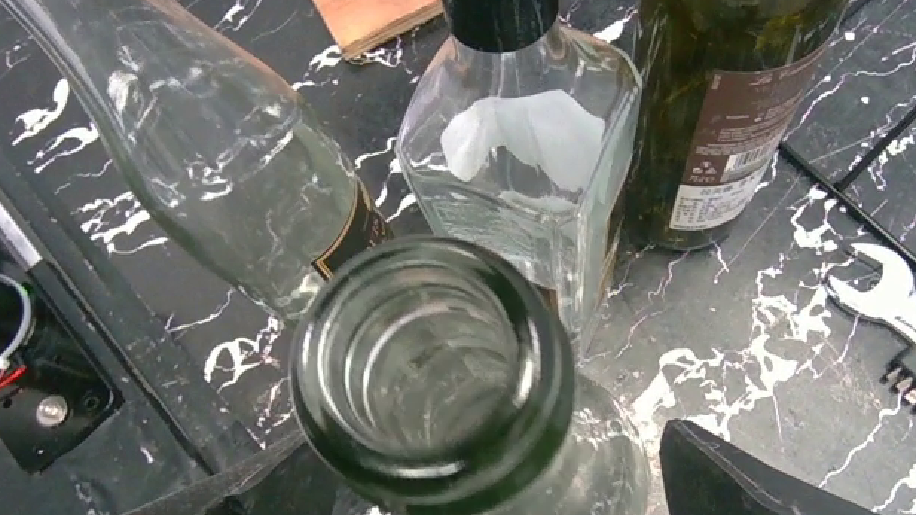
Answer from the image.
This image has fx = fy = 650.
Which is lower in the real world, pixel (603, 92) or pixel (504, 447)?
pixel (603, 92)
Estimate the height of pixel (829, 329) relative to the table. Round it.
0.00 meters
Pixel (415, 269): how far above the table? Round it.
0.29 meters
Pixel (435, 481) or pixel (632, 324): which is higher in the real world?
pixel (435, 481)
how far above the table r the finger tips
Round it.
0.21 meters
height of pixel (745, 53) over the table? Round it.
0.17 meters
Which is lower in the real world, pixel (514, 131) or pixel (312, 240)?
pixel (312, 240)
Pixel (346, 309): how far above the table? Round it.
0.29 meters
